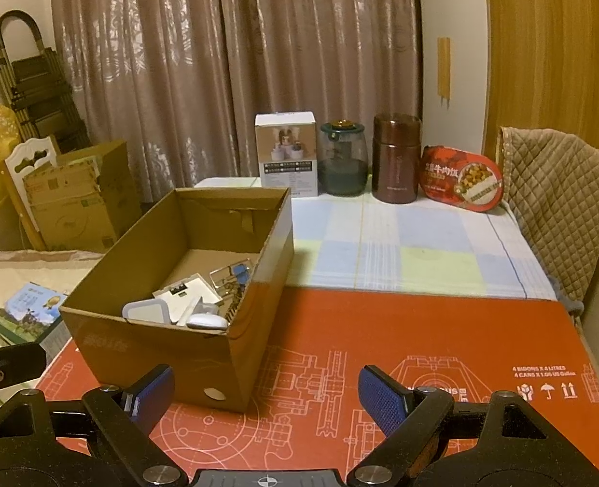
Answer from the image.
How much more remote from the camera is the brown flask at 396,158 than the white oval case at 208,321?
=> 17.7 inches
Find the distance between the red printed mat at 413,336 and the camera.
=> 18.5 inches
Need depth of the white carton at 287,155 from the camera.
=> 31.6 inches
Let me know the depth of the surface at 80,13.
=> 55.9 inches
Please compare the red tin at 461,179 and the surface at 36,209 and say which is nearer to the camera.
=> The red tin at 461,179
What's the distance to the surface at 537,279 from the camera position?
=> 21.9 inches
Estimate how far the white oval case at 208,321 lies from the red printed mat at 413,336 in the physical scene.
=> 11.4 inches
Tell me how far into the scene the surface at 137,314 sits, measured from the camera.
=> 17.6 inches
